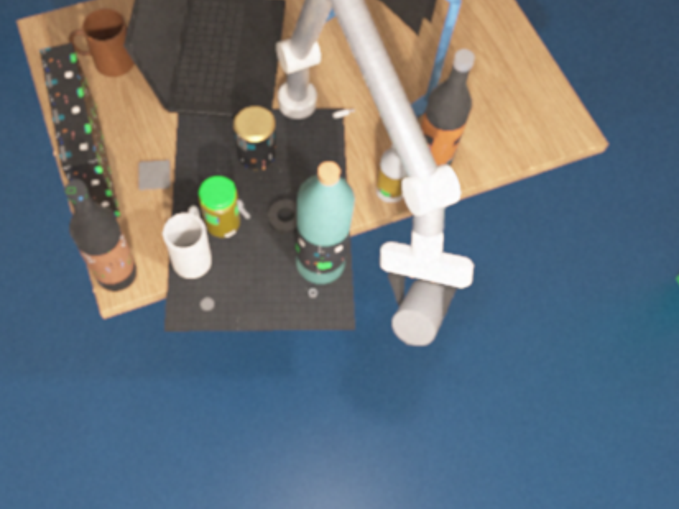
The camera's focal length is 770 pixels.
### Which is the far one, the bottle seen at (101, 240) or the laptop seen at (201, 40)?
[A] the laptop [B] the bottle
A

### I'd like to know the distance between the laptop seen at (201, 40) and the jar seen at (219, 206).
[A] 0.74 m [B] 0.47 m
B

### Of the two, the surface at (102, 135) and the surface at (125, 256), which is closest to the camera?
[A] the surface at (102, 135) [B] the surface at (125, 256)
B

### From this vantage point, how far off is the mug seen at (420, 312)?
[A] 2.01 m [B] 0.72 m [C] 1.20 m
C

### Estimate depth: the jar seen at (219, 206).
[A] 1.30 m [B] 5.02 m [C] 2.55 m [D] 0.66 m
A

